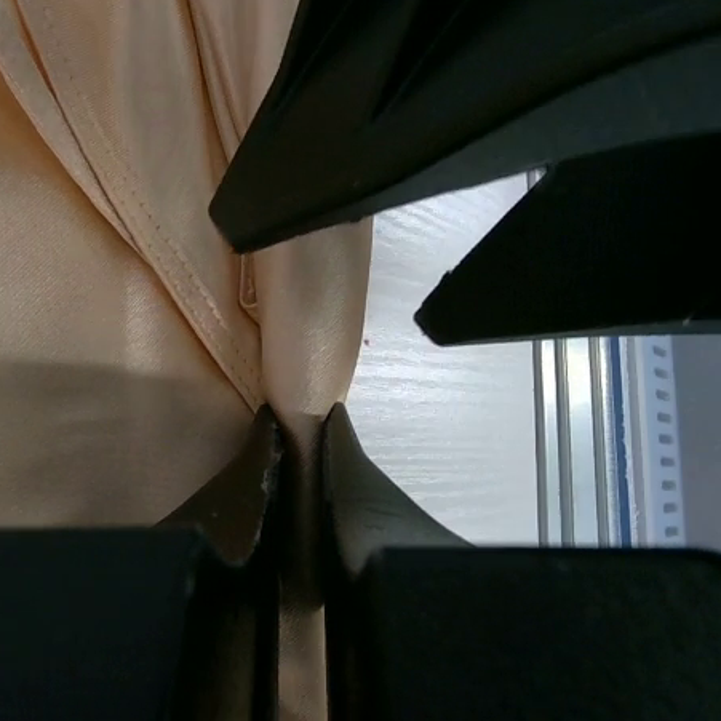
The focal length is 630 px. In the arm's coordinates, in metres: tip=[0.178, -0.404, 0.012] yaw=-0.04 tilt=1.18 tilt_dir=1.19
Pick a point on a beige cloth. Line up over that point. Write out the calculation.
Beige cloth: at (34, 341)
Going straight down, the gripper lands at: (300, 418)
Error right in the picture ~ -0.060 m
Error up in the picture ~ 0.013 m
Picture right, in the arm's axes = (cos(yaw), sin(yaw)) = (cos(-0.04), sin(-0.04)) = (0.999, -0.040)
Picture up, in the arm's axes = (-sin(yaw), cos(yaw)) = (0.040, 0.999)
Move = error right * picture right + error up * picture up = -0.060 * (0.999, -0.040) + 0.013 * (0.040, 0.999) = (-0.059, 0.015) m
Target = tip + move = (0.178, -0.404) + (-0.059, 0.015) = (0.119, -0.389) m
Length of the move = sqrt((-0.059)**2 + 0.015**2) = 0.061 m
Lined up already (within 0.02 m)? 0.061 >= 0.02, so no
